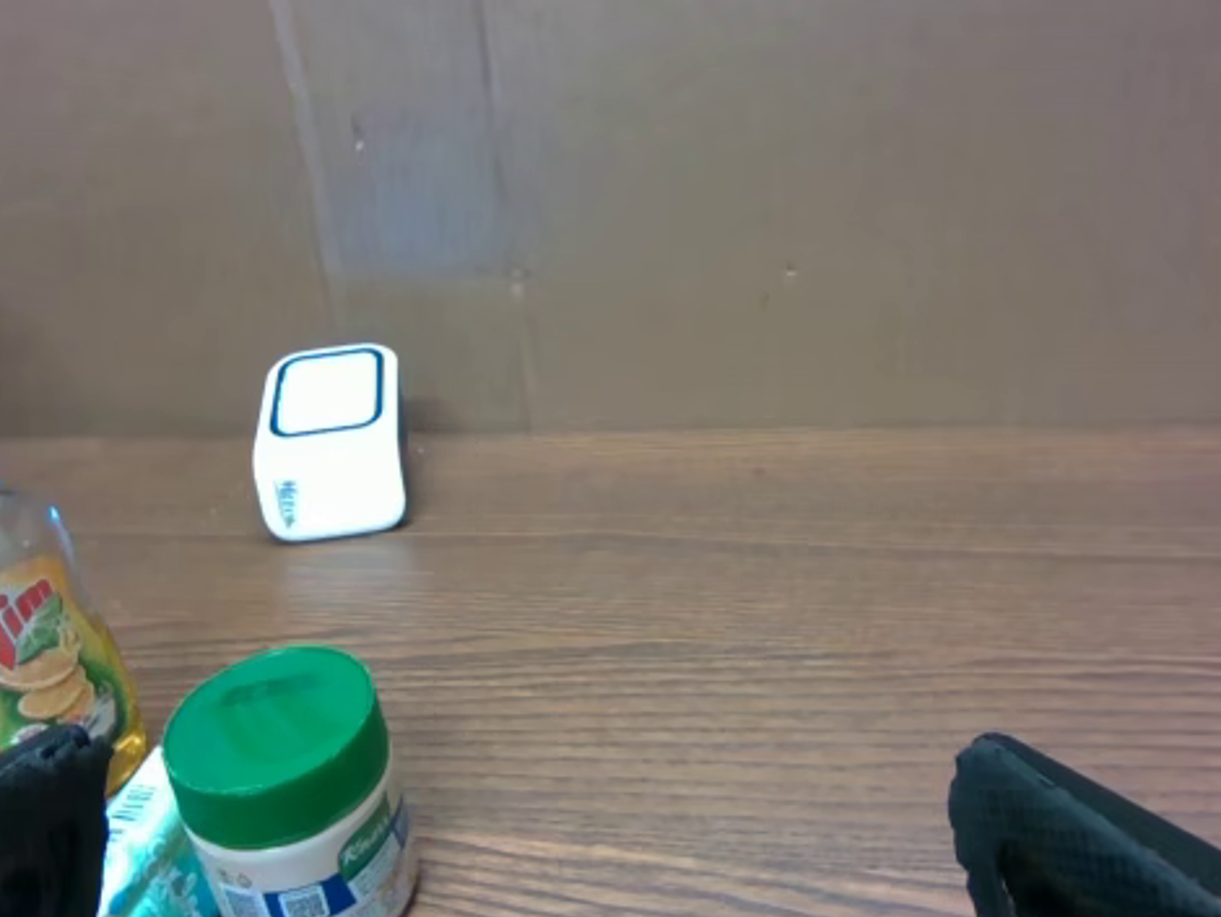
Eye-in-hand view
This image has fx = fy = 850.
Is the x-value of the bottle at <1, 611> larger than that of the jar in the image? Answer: No.
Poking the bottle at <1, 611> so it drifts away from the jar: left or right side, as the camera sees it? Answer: Right.
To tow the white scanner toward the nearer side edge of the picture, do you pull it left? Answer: Yes.
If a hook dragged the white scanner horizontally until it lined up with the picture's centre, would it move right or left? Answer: Right.
